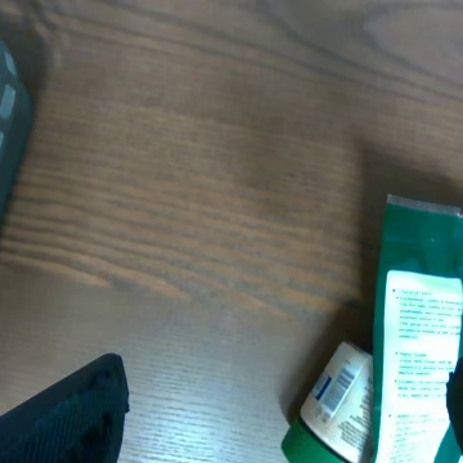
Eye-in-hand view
> If detections are sorted by top-left-origin y in descending order, which comes first, the teal packet located at x=459, y=275 or the barcode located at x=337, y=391?
The barcode
> Suppose the teal packet located at x=459, y=275 and the barcode trade spots. Would the teal packet located at x=459, y=275 then be the one farther left in the image?
Yes
> If only the left half of the picture were kept, would the barcode be cropped out?
Yes
> If this photo were flipped upside down, would the barcode appear below the teal packet located at x=459, y=275?
No
> Would the teal packet located at x=459, y=275 have to move rightward in the picture to reach its centre?
No
